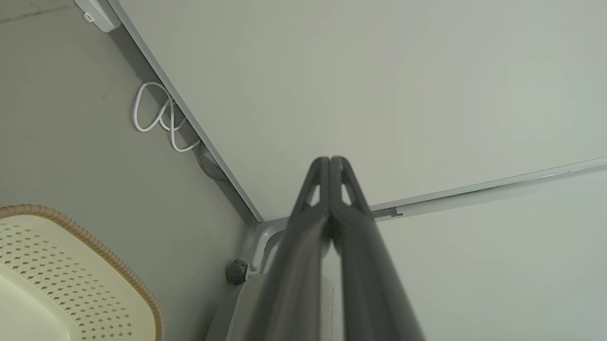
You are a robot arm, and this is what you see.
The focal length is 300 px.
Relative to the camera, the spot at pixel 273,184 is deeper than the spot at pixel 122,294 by 41.7 cm.
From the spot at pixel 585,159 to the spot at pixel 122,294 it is 101.1 cm.
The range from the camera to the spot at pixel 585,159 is 68.2 cm.
